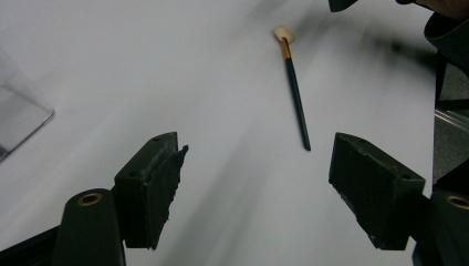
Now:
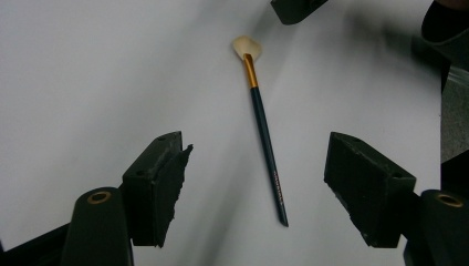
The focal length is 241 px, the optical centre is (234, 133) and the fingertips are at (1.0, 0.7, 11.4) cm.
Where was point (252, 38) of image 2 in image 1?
[289, 28]
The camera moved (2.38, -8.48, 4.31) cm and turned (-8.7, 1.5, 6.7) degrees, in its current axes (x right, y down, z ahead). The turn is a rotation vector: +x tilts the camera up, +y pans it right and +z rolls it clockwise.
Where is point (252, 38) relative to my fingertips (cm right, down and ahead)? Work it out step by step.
In image 1: (289, 28)
Lens distortion: small
Corrected for the turn = (289, 28) rotated by (8.7, -1.5, -6.7) degrees = (271, -24)
Disparity in y = -24 - 38 = -62 px
Pixels from centre = -24 - 133 = -157 px
Depth = (focal length · move down - pixels from centre · move ahead) / disparity = (241 · (-8.48) - (-157) · 4.31) / (-62) = (-2043.68 - (-676.67)) / (-62) = -1367.01 / (-62) = 22.0 cm
Right of the camera = (x - centre x) · depth / focal length = (252 - 234) · 22.0 / 241 = 1.6 cm
Down from the camera = (y - centre y) · depth / focal length = (38 - 133) · 22.0 / 241 = -8.7 cm
From the fingertips = (right, down, depth) - fingertips = (1.6, -8.7, 22.0) - (1.0, 0.7, 11.4) = (0.6, -9.4, 10.6) cm
Would closing now pinch that exact spot? no
